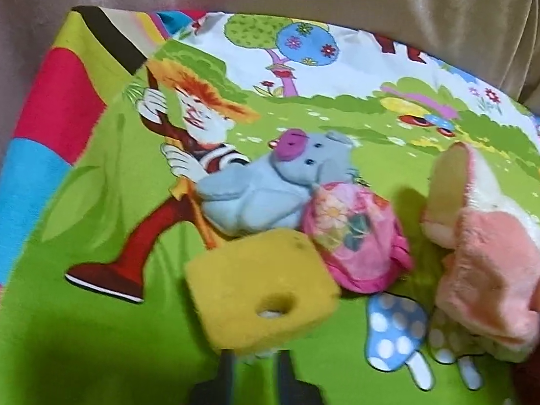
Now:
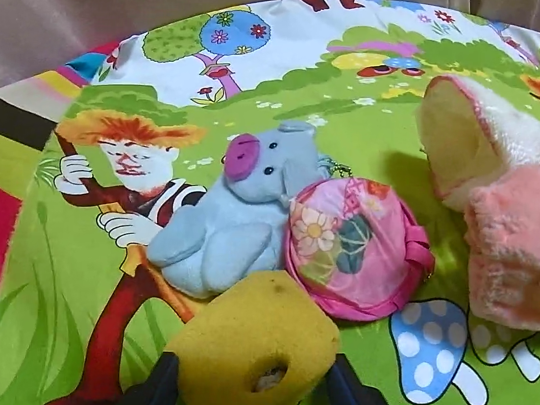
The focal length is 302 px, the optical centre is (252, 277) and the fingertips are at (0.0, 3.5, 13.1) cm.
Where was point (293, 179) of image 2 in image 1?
[327, 174]
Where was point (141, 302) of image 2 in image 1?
[178, 222]
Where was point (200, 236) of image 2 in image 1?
[243, 188]
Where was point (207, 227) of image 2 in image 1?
[250, 184]
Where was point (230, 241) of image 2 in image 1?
[269, 199]
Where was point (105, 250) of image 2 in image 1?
[161, 172]
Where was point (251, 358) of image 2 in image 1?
[268, 290]
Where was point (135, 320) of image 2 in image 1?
[169, 233]
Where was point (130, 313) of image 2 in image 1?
[167, 226]
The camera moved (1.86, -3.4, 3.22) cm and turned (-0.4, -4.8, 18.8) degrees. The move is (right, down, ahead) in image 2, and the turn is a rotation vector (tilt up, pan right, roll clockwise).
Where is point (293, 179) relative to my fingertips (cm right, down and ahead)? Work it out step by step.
Same point in image 1: (327, 174)
Lens distortion: too large to triangulate
Depth by eye ≈ 15.6 cm
Right of the camera ≈ 2.2 cm
Down from the camera ≈ -5.3 cm
From the fingertips = (right, down, depth) - fingertips = (2.2, -5.3, 15.6) - (0.0, 3.5, 13.1) = (2.2, -8.8, 2.5) cm
Between the fingers? no
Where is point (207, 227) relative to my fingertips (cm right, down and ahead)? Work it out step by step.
Same point in image 1: (250, 184)
Lens distortion: small
With the camera's turn undone = (250, 184) rotated by (0.4, 4.8, -18.8) degrees = (245, 183)
Disparity in y = 183 - 227 = -44 px
Pixels from centre = 183 - 277 = -94 px
Depth = (focal length × move down - pixels from centre × move ahead) / disparity = (302 × (-3.4) - (-94) × 3.22) / (-44) = (-1026.8 - (-302.68)) / (-44) = -724.12 / (-44) = 16.5 cm
Right of the camera = (x - centre x) × depth / focal length = (207 - 252) × 16.5 / 302 = -2.5 cm
Down from the camera = (y - centre y) × depth / focal length = (227 - 277) × 16.5 / 302 = -2.7 cm
From the fingertips = (right, down, depth) - fingertips = (-2.5, -2.7, 16.5) - (0.0, 3.5, 13.1) = (-2.5, -6.2, 3.4) cm
Between the fingers? no
